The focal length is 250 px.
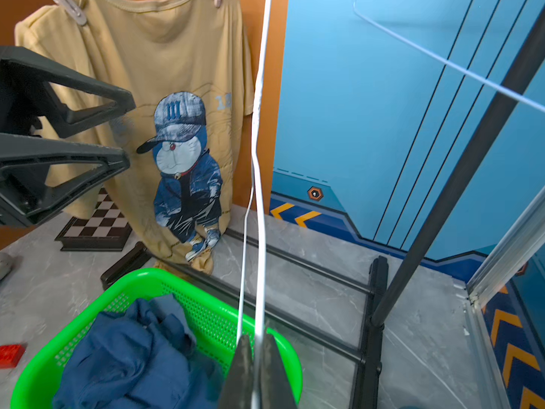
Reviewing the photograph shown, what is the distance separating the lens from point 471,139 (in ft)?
1.040

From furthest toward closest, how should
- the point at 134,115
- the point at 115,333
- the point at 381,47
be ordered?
the point at 381,47 > the point at 134,115 > the point at 115,333

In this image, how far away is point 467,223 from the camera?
0.643 m

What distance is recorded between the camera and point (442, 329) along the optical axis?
1.898ft

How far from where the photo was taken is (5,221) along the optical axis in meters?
0.155

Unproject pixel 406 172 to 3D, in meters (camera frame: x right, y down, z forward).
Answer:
(0.319, -0.071, 0.628)

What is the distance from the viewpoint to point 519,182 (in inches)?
22.16

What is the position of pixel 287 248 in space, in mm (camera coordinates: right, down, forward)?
(39, 116, 717)

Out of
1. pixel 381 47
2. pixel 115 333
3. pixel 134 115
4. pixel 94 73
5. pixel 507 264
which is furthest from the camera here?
pixel 507 264

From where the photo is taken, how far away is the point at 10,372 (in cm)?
42.2

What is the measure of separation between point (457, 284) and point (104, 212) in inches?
38.74

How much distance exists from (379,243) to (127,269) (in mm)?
679

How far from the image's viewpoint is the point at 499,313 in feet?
2.057

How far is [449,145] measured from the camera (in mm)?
570

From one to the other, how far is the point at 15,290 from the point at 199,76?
60.4cm

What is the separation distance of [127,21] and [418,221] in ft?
2.397

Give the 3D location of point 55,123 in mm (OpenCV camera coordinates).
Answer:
(-184, -64, 201)

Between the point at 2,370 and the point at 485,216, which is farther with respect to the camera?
the point at 485,216

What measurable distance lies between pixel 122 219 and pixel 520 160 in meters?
0.943

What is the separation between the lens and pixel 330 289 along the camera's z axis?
2.057 ft

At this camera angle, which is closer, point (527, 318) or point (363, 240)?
point (527, 318)

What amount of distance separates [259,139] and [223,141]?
0.488 feet

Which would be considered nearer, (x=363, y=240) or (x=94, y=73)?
(x=94, y=73)
